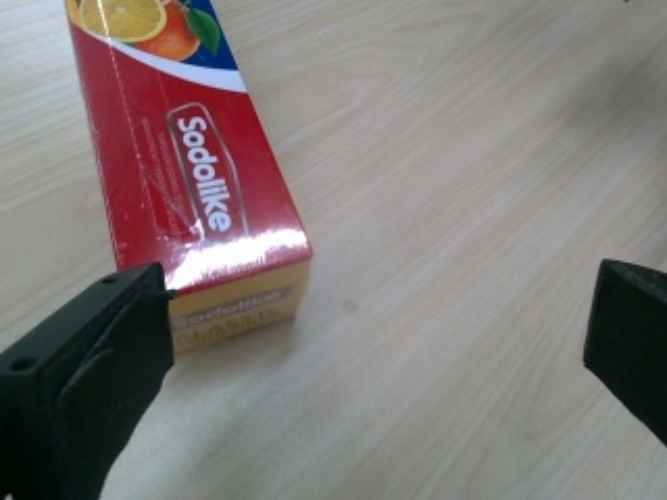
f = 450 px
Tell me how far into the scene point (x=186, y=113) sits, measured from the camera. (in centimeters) Roughly 14.3 centimeters from the viewpoint.
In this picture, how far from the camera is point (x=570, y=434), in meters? Roughly 0.173 meters.
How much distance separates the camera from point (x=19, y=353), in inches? It's 2.4 inches away.
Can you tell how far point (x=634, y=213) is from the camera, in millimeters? Roughly 233 millimeters from the viewpoint.
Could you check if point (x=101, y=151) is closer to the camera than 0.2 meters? yes
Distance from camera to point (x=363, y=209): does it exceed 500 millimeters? no
